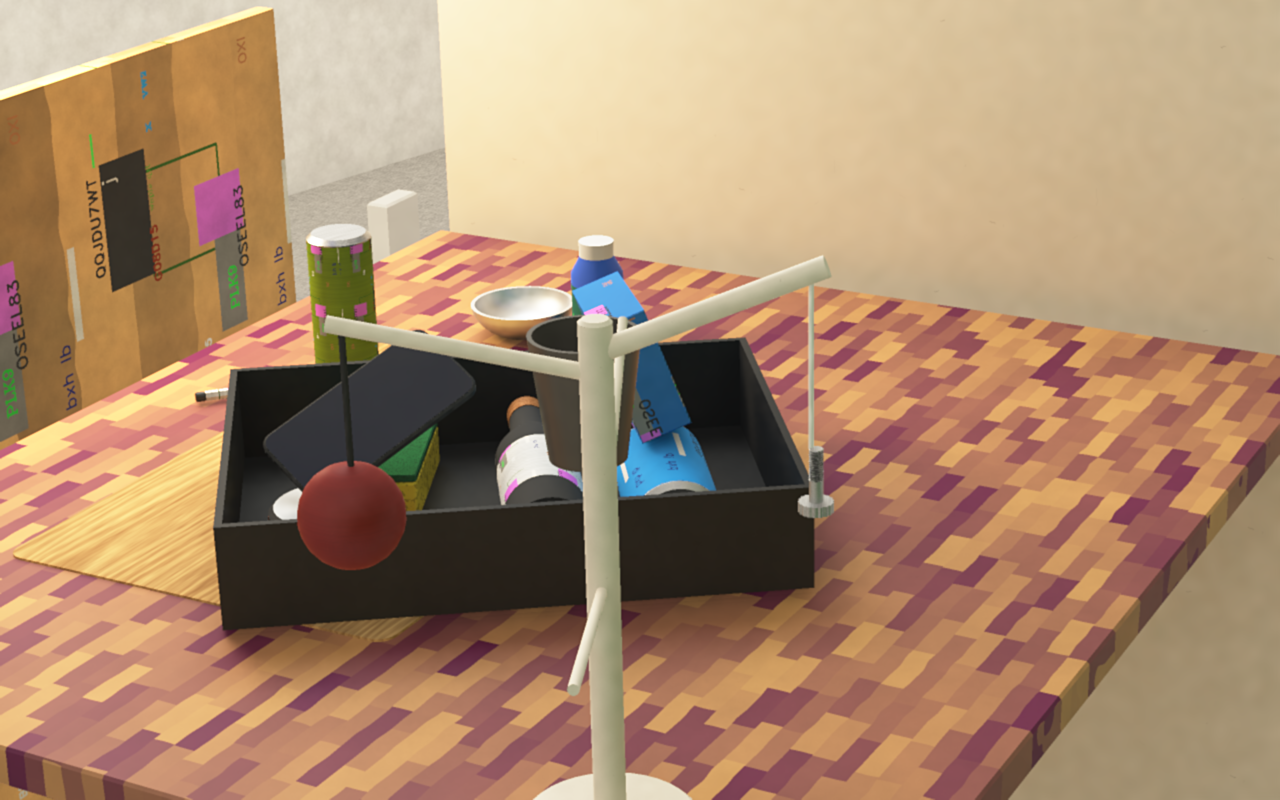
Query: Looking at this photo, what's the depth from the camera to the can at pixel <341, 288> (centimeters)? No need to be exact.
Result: 202 cm
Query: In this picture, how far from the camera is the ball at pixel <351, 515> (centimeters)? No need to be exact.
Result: 131 cm
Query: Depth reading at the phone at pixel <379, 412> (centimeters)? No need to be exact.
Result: 178 cm
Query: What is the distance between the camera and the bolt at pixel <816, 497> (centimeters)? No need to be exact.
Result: 131 cm
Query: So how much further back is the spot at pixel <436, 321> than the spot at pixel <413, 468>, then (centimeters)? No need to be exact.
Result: 42 cm
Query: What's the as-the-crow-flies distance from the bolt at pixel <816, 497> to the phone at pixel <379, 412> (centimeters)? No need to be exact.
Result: 55 cm
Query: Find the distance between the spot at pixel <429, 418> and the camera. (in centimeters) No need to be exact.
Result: 177 cm
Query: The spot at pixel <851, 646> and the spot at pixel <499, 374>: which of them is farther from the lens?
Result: the spot at pixel <499, 374>
